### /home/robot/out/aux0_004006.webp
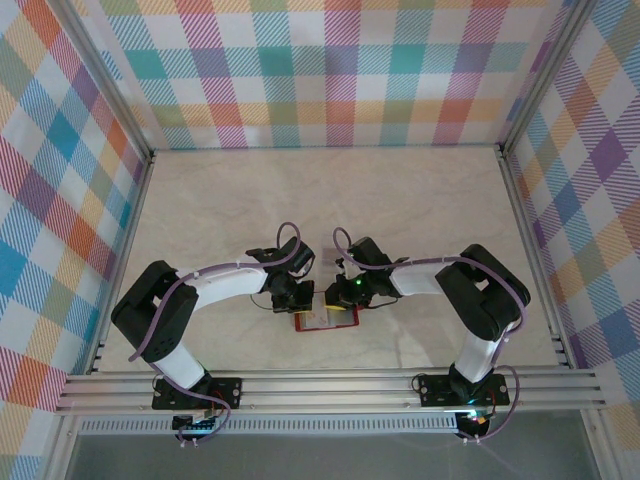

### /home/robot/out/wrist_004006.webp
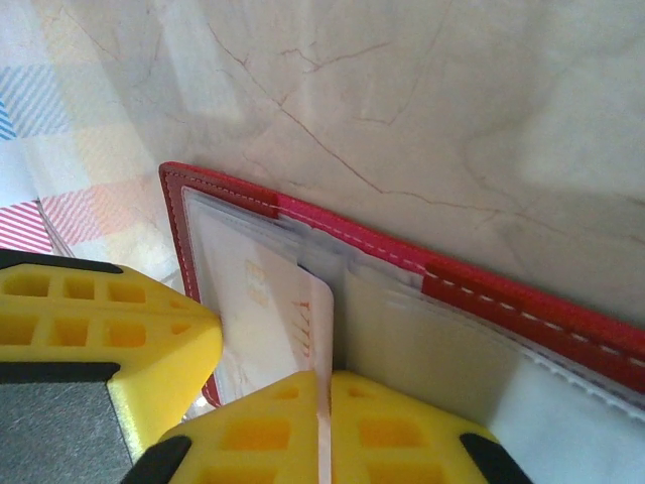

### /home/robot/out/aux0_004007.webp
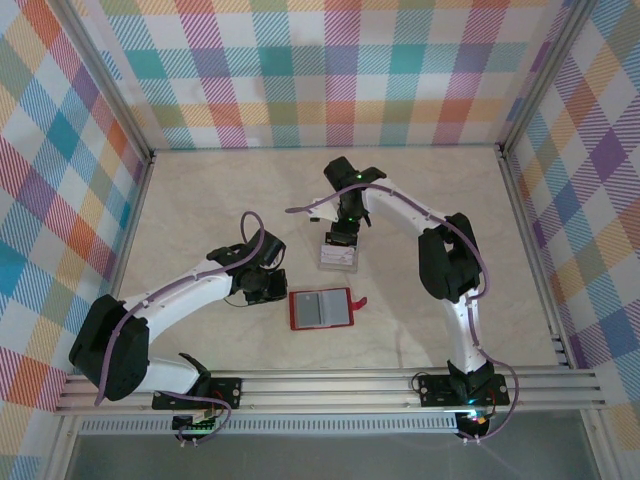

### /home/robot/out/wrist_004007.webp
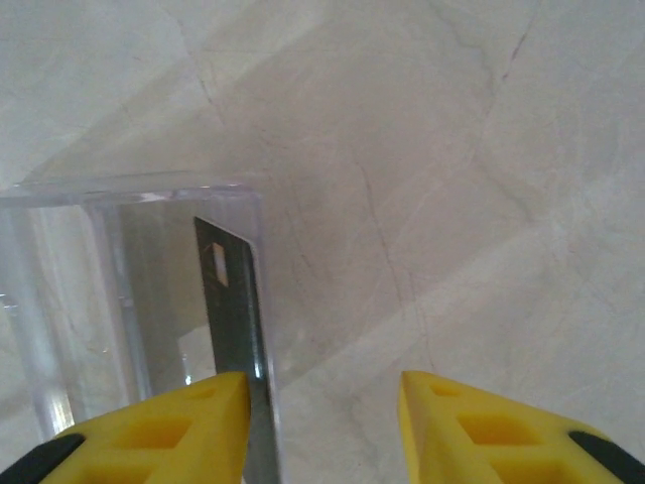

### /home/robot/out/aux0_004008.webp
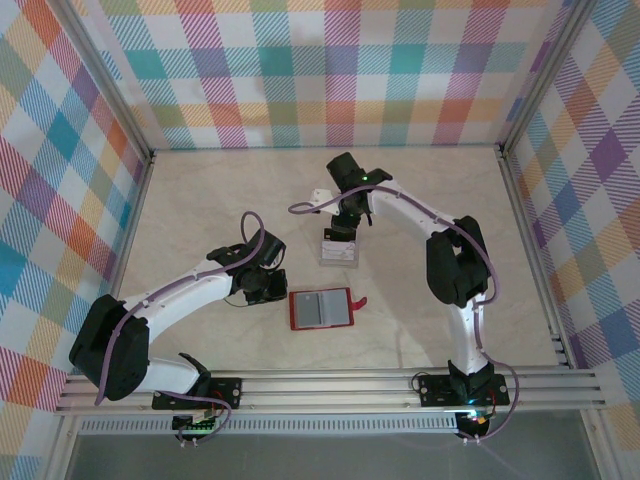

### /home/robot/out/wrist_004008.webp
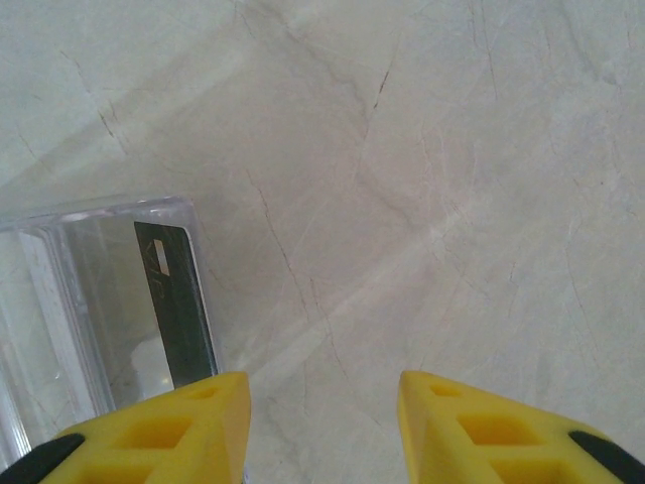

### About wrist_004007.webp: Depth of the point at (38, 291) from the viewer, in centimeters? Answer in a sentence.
From where the picture was taken, the point at (38, 291) is about 14.0 cm away.

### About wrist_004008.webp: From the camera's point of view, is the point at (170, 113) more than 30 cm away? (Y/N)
N

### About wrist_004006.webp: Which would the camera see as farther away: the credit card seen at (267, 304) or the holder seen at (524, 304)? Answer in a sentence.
Between the credit card seen at (267, 304) and the holder seen at (524, 304), the greater distance from the camera belongs to the credit card.

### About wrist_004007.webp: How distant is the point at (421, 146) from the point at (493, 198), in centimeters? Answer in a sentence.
The 3D distance between the point at (493, 198) and the point at (421, 146) comes to 3.7 cm.

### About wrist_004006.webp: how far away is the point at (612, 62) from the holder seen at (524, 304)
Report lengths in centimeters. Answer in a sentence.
Measured point to point, the holder seen at (524, 304) and the point at (612, 62) are 3.0 cm apart.

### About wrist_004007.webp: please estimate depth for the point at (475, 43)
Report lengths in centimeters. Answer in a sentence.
The distance from the camera to the point at (475, 43) comes out to 14.3 cm.

